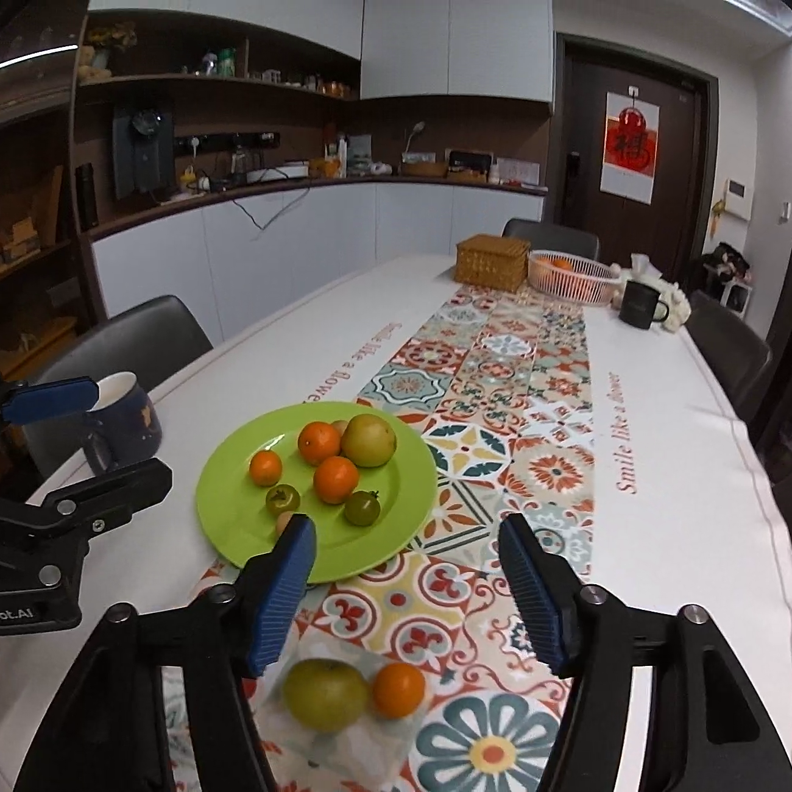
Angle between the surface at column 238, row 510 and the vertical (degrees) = 70
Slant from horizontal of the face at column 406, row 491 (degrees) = 20
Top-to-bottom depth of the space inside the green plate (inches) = 0.6
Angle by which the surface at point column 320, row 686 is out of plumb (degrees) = 83
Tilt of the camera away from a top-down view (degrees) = 56
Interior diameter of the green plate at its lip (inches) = 7.6
